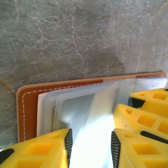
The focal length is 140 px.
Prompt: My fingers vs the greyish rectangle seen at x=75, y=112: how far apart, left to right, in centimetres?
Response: 1.2 cm left.

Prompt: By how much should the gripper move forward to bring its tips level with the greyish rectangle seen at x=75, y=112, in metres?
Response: 0.012 m.

